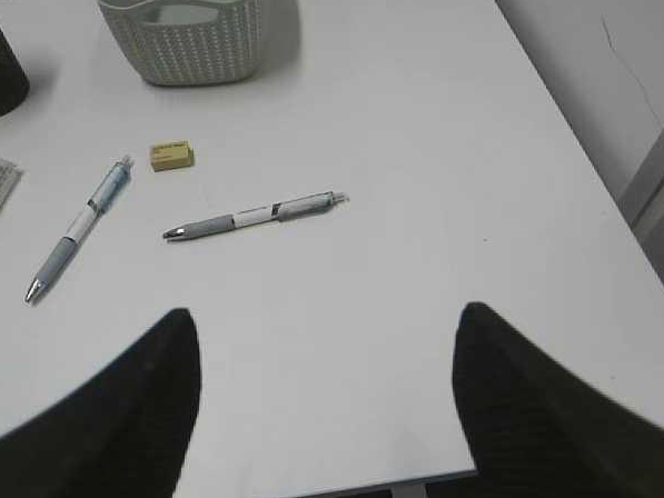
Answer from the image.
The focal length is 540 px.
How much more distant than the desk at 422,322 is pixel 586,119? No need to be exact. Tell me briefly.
The difference in camera distance, pixel 586,119 minus the desk at 422,322, is 14 cm.
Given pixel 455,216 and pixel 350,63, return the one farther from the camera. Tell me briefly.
In this photo, of pixel 455,216 and pixel 350,63, the more distant one is pixel 350,63.
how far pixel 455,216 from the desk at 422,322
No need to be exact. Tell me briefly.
The direct distance between pixel 455,216 and the desk at 422,322 works out to 10 cm.
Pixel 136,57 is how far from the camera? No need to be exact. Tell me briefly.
The camera sees pixel 136,57 at a depth of 49 cm.
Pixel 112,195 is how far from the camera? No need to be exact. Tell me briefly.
From the viewpoint of this photo, pixel 112,195 is 44 cm away.
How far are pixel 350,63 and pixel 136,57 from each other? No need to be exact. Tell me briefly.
As the crow flies, pixel 350,63 to pixel 136,57 is 20 cm.
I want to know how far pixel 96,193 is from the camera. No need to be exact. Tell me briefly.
The z-distance from the camera to pixel 96,193 is 44 cm.
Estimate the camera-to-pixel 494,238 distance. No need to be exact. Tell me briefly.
Pixel 494,238 has a depth from the camera of 42 cm.
